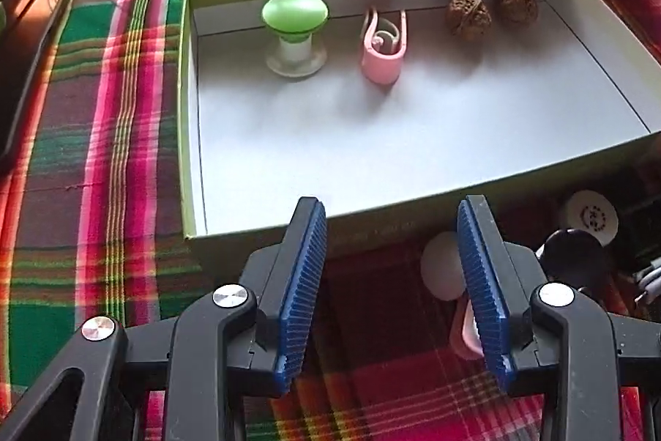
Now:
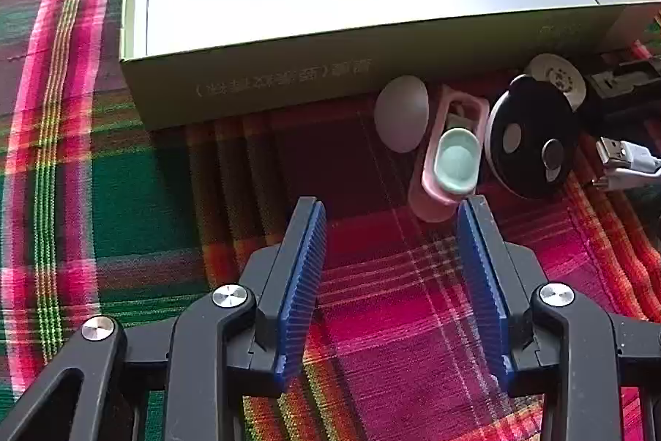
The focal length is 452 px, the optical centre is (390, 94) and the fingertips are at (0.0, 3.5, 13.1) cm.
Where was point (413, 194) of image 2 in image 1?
[454, 336]
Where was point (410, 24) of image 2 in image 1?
[451, 192]
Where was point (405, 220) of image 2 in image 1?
[447, 359]
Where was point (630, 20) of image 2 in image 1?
out of view
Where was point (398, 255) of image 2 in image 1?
[439, 389]
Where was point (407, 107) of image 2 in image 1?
[451, 260]
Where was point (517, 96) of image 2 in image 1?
[553, 251]
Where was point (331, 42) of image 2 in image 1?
[380, 216]
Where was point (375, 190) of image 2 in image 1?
[421, 334]
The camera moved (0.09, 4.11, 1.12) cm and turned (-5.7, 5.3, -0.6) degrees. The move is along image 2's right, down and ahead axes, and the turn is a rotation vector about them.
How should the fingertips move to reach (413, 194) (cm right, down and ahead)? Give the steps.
Same point in image 1: (454, 336)
Lens distortion: too large to triangulate
Depth ≈ 14.4 cm
Right of the camera = (x − centre x) × depth ÷ focal length = (413 − 390) × 14.4 ÷ 452 = 0.7 cm
Down from the camera = (y − centre y) × depth ÷ focal length = (194 − 94) × 14.4 ÷ 452 = 3.2 cm
Offset = (right, down, depth) − fingertips = (0.7, 3.2, 14.4) − (0.0, 3.5, 13.1) = (0.7, -0.3, 1.3) cm
If I closed now, would that point be between the fingertips? maybe
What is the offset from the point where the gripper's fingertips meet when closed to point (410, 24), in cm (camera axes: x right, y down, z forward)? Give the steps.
Same point in image 1: (451, 192)
Lens distortion: small
With the camera's turn undone = (451, 192) rotated by (5.7, -5.3, 0.6) degrees = (407, 146)
Disparity in y = 146 − 24 = 122 px
Pixels from centre = 146 − 94 = 52 px
Depth = (focal length × move down − pixels from centre × move ahead) ÷ disparity = (452 × 4.11 − 52 × 1.12) ÷ 122 = (1857.72 − 58.24) ÷ 122 = 1799.48 ÷ 122 = 14.7 cm
Right of the camera = (x − centre x) × depth ÷ focal length = (410 − 390) × 14.7 ÷ 452 = 0.7 cm
Down from the camera = (y − centre y) × depth ÷ focal length = (24 − 94) × 14.7 ÷ 452 = -2.3 cm
Offset = (right, down, depth) − fingertips = (0.7, -2.3, 14.7) − (0.0, 3.5, 13.1) = (0.7, -5.8, 1.6) cm
If I closed now, would that point be between the fingertips? no
